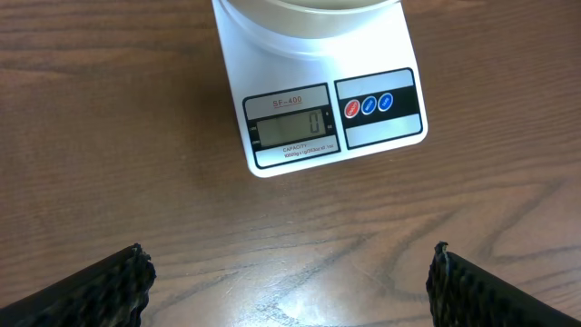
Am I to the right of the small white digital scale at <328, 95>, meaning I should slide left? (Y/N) N
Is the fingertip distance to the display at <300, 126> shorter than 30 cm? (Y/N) Y
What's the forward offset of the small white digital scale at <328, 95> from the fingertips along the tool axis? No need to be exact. 16 cm
